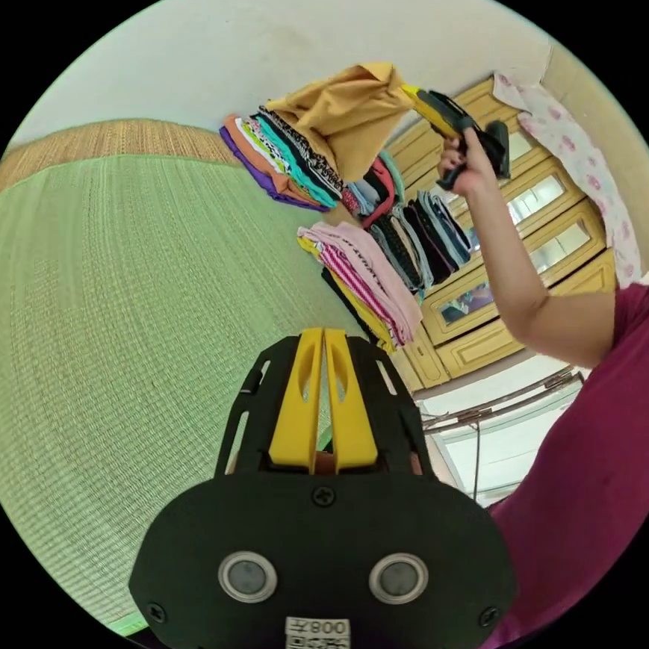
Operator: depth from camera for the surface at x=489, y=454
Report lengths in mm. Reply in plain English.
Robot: Seen from the camera, the surface at x=489, y=454 lies at a depth of 1656 mm.
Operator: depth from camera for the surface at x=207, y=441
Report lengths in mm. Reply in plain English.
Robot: Seen from the camera, the surface at x=207, y=441 lies at a depth of 223 mm.
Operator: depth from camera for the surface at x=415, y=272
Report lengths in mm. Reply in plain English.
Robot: Seen from the camera, the surface at x=415, y=272 lies at a depth of 1087 mm.
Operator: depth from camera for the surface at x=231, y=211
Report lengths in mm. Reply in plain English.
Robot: Seen from the camera, the surface at x=231, y=211 lies at a depth of 473 mm.
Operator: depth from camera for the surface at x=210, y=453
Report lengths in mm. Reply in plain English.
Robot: Seen from the camera, the surface at x=210, y=453 lies at a depth of 216 mm.
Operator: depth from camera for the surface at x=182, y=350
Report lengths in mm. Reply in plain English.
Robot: Seen from the camera, the surface at x=182, y=350 lies at a depth of 257 mm.
